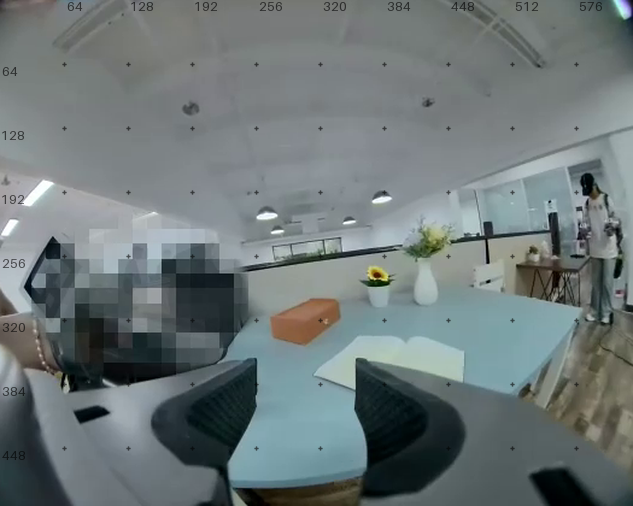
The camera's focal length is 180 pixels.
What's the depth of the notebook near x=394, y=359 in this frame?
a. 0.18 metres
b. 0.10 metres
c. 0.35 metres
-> c
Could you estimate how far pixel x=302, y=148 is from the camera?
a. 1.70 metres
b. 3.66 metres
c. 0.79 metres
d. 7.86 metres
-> b
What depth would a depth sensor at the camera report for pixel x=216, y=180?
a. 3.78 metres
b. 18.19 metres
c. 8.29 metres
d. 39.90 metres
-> a
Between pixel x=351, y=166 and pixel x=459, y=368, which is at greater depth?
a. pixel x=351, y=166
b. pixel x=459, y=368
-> a
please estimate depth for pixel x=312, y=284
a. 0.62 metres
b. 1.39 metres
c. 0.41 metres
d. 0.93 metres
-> d
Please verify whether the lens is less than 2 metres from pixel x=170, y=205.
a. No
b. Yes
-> a
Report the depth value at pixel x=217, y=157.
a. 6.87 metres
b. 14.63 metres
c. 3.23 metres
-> c
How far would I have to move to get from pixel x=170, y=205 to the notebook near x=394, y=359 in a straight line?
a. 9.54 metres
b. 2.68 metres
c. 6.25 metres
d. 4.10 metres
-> d
